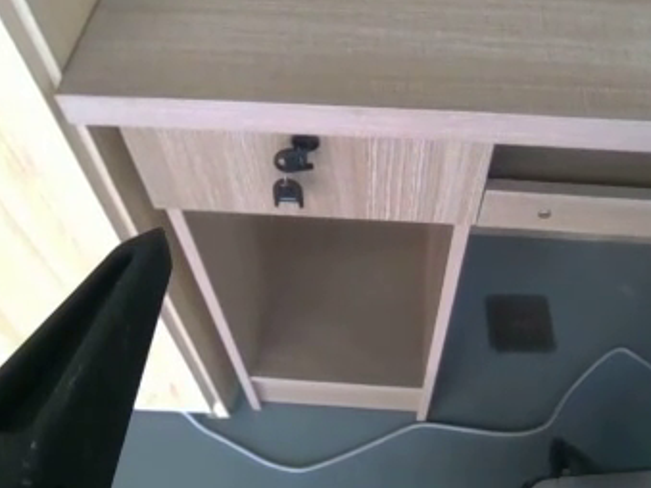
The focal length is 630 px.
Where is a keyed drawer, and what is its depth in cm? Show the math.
Location: (308, 175)
Edges: (137, 168), (482, 183)
Size in pixels = sqrt((482 - 137)^2 + (183 - 168)^2) = 345 px
True size ≈ 28.0 cm
Depth = focal length * true size / size in pixels = 630 * 28.0 / 345 = 51.1 cm
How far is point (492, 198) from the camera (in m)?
0.521
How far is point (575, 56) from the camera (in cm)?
45.8
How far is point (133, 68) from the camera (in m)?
0.446
